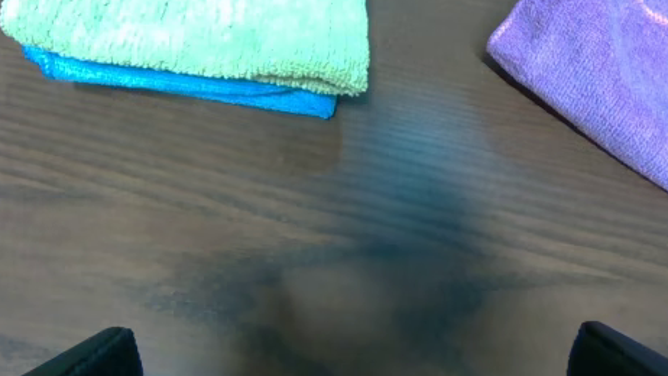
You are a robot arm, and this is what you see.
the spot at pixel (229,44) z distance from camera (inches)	8
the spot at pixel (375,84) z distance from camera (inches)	10
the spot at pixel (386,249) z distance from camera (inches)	9
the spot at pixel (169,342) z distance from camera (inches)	8
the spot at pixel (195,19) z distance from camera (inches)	8
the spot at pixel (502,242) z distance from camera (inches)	9
